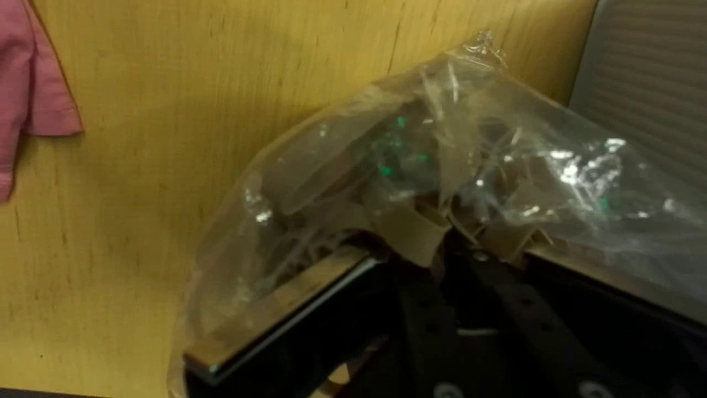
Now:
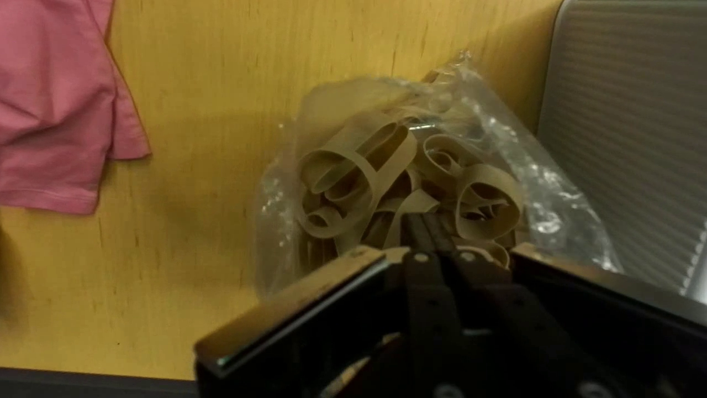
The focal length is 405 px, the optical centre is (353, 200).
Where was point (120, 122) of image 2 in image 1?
[40, 88]
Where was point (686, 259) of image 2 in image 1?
out of view
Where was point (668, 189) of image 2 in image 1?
out of view
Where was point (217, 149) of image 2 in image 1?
[168, 131]
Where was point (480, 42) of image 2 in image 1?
[503, 22]
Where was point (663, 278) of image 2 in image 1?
out of view
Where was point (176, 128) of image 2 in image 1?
[116, 101]
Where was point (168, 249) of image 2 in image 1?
[104, 248]
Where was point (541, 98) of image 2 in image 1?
[568, 98]
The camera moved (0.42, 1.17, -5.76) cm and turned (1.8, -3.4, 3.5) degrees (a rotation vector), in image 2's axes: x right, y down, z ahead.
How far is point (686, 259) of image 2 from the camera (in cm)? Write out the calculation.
Same point in image 1: out of view, so can't triangulate
Depth by eye ≈ 18.6 cm
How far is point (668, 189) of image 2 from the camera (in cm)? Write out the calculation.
Same point in image 1: out of view, so can't triangulate
Depth by eye ≈ 19.3 cm
